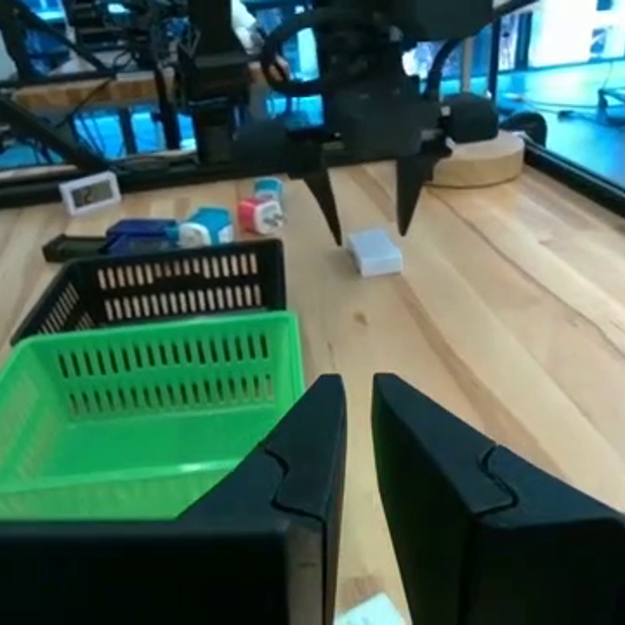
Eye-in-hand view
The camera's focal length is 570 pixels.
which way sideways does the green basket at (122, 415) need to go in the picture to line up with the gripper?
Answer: right
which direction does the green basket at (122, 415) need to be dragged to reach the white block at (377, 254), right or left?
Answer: right
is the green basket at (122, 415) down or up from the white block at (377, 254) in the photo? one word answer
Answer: down
